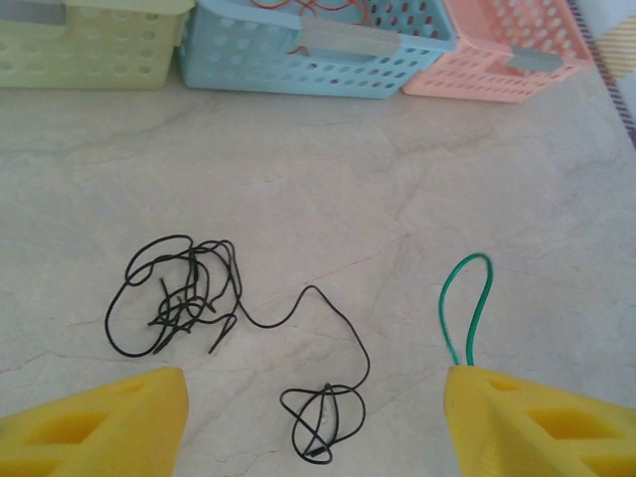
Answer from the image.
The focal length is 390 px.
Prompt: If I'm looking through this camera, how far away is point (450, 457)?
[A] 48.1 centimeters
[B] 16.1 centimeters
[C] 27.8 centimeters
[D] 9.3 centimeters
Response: [C] 27.8 centimeters

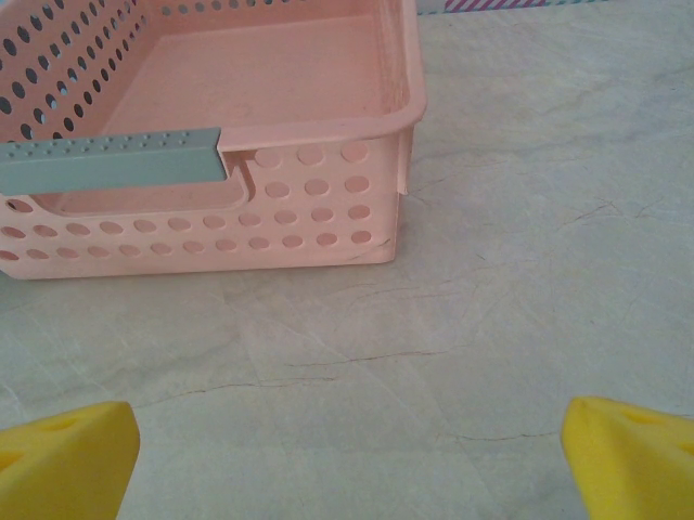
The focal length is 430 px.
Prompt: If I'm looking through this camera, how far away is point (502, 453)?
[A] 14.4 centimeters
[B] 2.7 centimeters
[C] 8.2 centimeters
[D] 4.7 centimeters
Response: [A] 14.4 centimeters

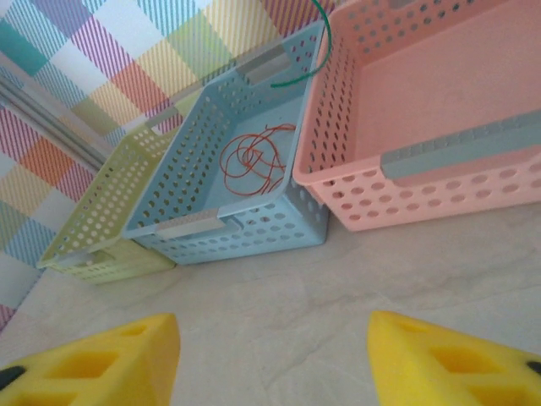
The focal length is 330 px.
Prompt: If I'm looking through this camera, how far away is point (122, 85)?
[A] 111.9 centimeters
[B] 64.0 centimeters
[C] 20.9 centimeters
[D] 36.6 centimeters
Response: [B] 64.0 centimeters

